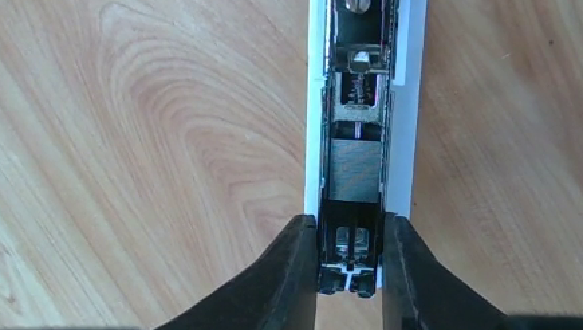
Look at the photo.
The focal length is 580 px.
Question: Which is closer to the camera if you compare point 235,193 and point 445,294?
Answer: Point 445,294

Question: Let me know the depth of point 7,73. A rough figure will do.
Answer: Roughly 18cm

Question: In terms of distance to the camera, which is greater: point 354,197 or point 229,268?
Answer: Point 229,268

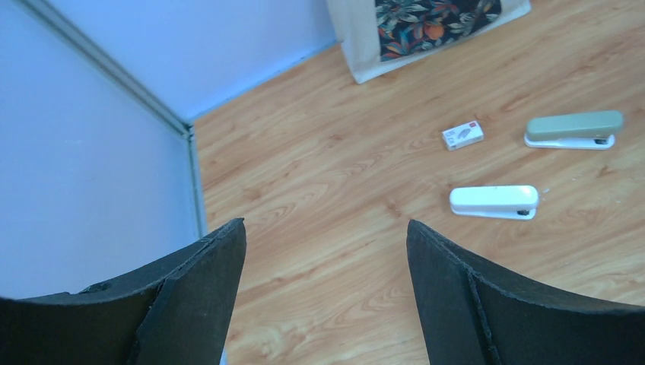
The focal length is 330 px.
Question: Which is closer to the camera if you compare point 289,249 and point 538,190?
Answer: Point 538,190

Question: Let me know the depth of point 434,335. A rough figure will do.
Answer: Roughly 11cm

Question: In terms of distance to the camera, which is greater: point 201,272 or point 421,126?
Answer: Point 421,126

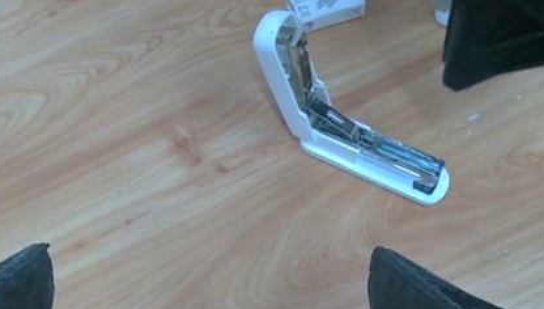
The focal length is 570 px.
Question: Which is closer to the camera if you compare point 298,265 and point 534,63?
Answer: Point 534,63

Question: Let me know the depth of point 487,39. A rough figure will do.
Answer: Roughly 30cm

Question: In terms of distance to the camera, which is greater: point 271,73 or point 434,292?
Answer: Point 271,73

